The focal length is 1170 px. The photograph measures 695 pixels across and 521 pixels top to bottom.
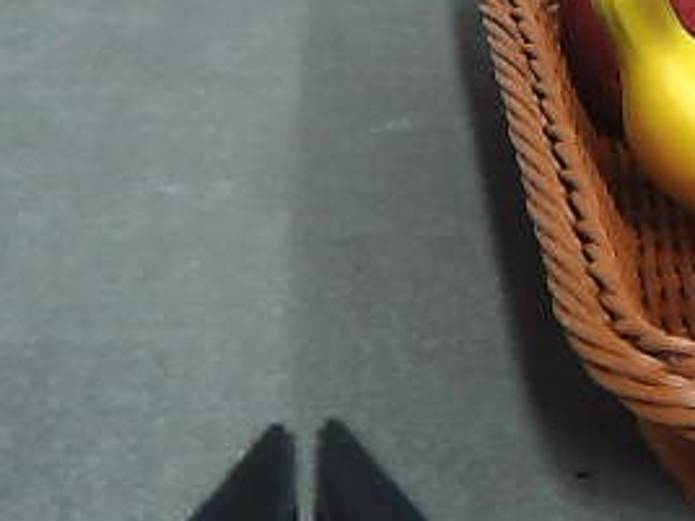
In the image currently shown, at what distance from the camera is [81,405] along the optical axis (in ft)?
0.963

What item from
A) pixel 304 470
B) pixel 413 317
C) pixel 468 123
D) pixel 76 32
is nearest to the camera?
pixel 304 470

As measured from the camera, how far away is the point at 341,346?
312mm

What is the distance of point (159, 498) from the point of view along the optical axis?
0.887 feet

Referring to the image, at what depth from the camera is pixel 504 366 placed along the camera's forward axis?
12.01 inches

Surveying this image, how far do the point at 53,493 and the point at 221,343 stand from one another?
6.2cm

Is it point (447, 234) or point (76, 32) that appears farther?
point (76, 32)

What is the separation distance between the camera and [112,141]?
39.3cm

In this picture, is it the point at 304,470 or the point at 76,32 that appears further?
the point at 76,32

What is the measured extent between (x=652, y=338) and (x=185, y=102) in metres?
0.236

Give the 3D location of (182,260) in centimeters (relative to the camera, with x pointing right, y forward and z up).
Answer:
(-4.8, 34.0, 0.0)

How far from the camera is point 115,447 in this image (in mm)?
283

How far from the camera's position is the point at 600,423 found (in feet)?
0.949

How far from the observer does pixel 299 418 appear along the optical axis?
0.291 metres

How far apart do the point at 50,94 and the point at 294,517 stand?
33.7 centimetres

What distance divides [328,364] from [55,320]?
76 mm

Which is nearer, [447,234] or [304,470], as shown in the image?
[304,470]

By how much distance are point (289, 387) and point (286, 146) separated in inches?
4.52

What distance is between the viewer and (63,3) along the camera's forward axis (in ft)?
1.570

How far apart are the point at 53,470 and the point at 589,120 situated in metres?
0.197

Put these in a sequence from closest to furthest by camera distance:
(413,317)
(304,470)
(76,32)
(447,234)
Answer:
(304,470), (413,317), (447,234), (76,32)

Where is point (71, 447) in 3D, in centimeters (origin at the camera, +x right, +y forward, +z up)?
(-6.6, 28.2, -4.4)

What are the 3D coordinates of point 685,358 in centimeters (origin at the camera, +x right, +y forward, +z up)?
(6.1, 21.7, -1.8)
